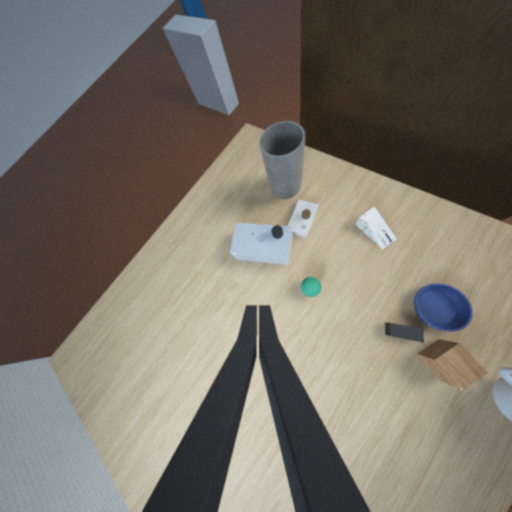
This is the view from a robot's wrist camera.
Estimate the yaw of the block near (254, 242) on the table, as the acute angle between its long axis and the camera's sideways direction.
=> Around 10 deg
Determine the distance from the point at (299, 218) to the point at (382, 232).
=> Around 0.199 meters
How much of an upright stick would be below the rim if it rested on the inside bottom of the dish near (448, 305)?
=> Around 0.020 meters
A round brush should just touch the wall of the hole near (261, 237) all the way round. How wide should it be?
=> Around 0.025 meters
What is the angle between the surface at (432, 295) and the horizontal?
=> Around 2 deg
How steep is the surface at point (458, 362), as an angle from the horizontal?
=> Around 0 deg
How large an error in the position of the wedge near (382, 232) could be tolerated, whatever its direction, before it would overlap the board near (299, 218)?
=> Around 0.103 meters
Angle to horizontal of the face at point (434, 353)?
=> Around 89 deg
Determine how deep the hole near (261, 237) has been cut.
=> Around 0.005 meters
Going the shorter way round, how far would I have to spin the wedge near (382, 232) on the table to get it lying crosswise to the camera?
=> Around 56 deg
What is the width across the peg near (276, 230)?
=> Around 0.028 meters
